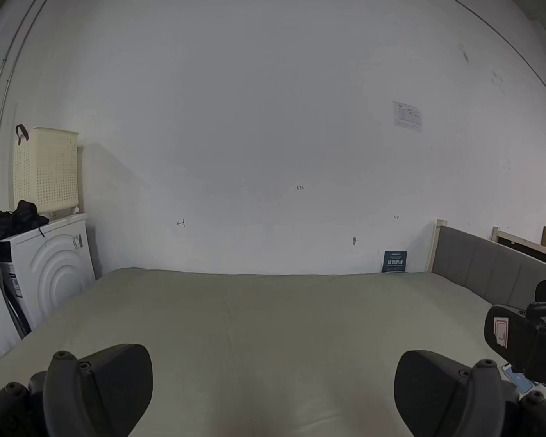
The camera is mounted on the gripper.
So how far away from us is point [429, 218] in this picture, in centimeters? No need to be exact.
123

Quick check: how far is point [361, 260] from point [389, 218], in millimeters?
310

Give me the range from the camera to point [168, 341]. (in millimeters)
559

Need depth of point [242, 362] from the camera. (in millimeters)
505

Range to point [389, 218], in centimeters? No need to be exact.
121

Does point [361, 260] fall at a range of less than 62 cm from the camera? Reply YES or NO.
NO

